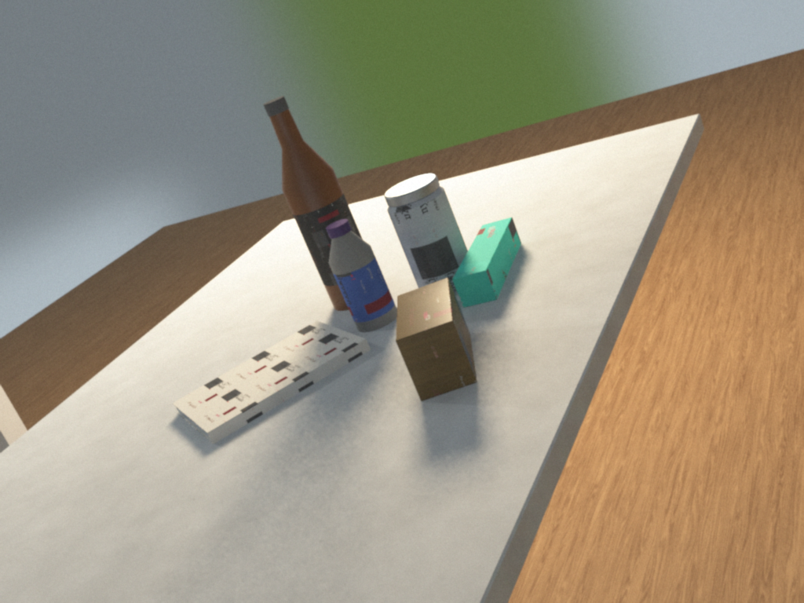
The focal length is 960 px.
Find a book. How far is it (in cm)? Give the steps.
Pixel: (268, 379)
Edge pixels: (191, 424), (350, 333)
Span in pixels = √((350 − 191)² + (424 − 333)²) = 183 px
Real span ≈ 22.5 cm
Depth = focal length × real span / span in pixels = 960 × 22.5 / 183 = 118.0 cm
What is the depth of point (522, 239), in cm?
134.8
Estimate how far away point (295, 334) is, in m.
1.294
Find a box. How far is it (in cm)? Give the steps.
Pixel: (487, 263)
Edge pixels: (468, 251), (507, 273)
Span in pixels = √((507 − 468)² + (273 − 251)²) = 45 px
Real span ≈ 5.8 cm
Depth = focal length × real span / span in pixels = 960 × 5.8 / 45 = 123.7 cm
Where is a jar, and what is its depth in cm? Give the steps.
Pixel: (426, 229)
Edge pixels: (402, 247), (457, 225)
Span in pixels = √((457 − 402)² + (247 − 225)²) = 59 px
Real span ≈ 7.6 cm
Depth = focal length × real span / span in pixels = 960 × 7.6 / 59 = 123.7 cm
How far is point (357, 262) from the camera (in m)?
1.210
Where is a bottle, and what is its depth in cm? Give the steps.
Pixel: (359, 279)
Edge pixels: (335, 221), (381, 327)
Span in pixels = √((381 − 335)² + (327 − 221)²) = 116 px
Real span ≈ 14.8 cm
Depth = focal length × real span / span in pixels = 960 × 14.8 / 116 = 122.5 cm
